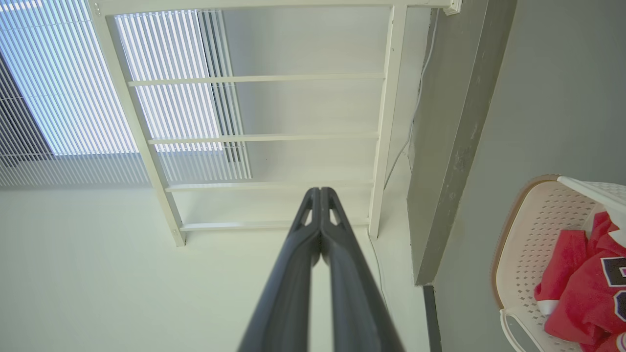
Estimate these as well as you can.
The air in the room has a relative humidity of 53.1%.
What's the depth of pixel (418, 21) in this frame? (in centimeters) Number only.
Answer: 89.9
Report the depth value at the basket at (526, 230). (in centimeters) Number only.
Answer: 43.4
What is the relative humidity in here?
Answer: 53.1%
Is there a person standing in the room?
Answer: No, nobody is visible.
What's the depth to pixel (261, 205)? (in centimeters) Number only.
Answer: 112.7
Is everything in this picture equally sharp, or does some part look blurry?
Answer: The near ends of the gripper's fingers look blurry, while the room behind is clearer.
distance camera pixel (142, 67)
(in centimeters) Number only.
Answer: 84.8
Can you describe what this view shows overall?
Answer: The view is turned on its side and shows a room with pale walls, a window with blinds and a light-coloured frame with rungs. A pale basket holding red fabric sits on a grey surface at the right. Two dark gripper fingers reach in from the bottom edge.
